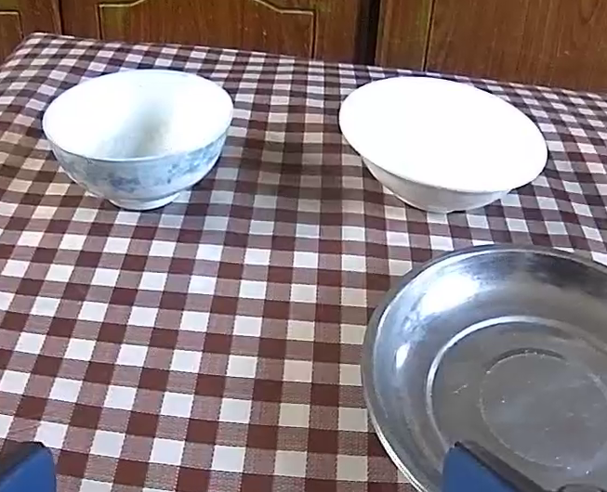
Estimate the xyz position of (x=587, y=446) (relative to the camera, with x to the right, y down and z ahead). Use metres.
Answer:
(0.155, 0.105, 0.340)

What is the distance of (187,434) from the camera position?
13.49 inches

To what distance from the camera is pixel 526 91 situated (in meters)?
0.695

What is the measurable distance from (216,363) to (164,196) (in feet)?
0.428

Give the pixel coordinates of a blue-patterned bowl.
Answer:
(138, 139)

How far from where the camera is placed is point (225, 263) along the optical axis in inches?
17.42

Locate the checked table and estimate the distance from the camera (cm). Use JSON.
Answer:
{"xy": [114, 330], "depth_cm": 39.2}

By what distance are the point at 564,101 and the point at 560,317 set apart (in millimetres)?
353

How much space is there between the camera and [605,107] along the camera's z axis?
2.229 feet

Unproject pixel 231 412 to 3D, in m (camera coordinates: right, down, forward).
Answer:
(-0.037, 0.088, 0.356)

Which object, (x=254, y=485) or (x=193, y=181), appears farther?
(x=193, y=181)

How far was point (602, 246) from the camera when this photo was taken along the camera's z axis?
19.19 inches

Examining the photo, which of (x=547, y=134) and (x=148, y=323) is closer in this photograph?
(x=148, y=323)

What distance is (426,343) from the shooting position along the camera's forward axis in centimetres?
38.6

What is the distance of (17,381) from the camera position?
35.5 cm

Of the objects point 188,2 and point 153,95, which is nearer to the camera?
point 153,95

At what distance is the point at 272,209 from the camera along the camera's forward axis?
489mm

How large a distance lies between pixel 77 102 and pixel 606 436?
413 mm

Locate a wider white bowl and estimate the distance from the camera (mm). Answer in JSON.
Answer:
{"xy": [443, 143], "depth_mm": 536}

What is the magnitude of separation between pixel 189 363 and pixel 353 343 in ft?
0.313
